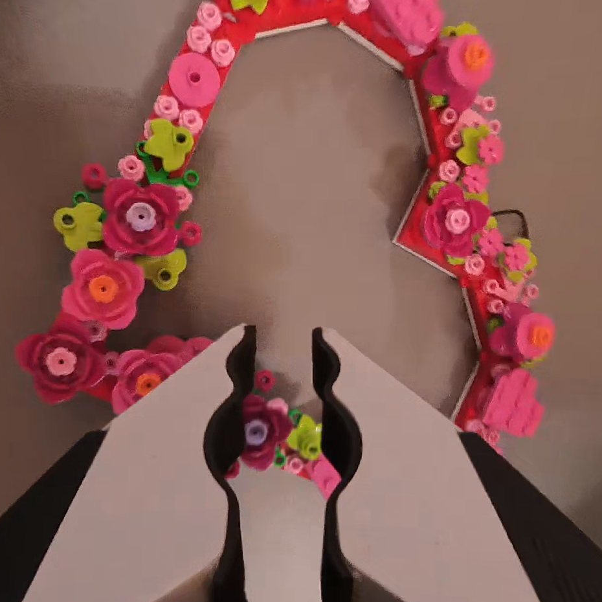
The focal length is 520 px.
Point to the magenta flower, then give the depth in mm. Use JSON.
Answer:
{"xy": [259, 429], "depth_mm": 158}

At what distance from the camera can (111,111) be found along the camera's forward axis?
0.183 m

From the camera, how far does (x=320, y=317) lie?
0.654 ft

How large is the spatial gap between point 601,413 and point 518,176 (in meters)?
0.109

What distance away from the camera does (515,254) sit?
0.639 feet

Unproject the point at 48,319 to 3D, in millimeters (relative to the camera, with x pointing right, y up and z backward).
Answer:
(-87, -8, -178)

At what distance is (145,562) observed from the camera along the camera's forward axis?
0.067 m

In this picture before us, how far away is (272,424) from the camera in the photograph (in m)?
0.158

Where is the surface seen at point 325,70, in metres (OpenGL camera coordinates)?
(0.008, 0.079, -0.199)

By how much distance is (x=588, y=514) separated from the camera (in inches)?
8.96

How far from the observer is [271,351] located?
0.641 ft

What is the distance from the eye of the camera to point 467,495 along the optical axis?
79 millimetres
